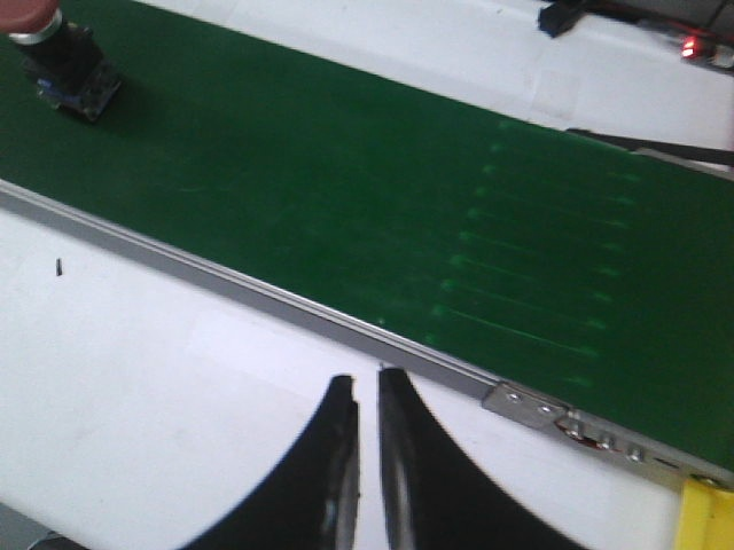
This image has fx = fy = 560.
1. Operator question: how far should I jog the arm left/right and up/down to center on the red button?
6.6 in to the left and 3.4 in up.
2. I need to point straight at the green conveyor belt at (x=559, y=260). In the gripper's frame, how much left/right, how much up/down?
3.9 in to the right and 1.2 in down.
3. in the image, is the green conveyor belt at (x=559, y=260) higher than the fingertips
Yes.
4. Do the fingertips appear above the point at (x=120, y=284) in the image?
No.
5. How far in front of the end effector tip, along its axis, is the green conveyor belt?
6.8 in.
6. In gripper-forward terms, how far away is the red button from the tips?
8.1 in.
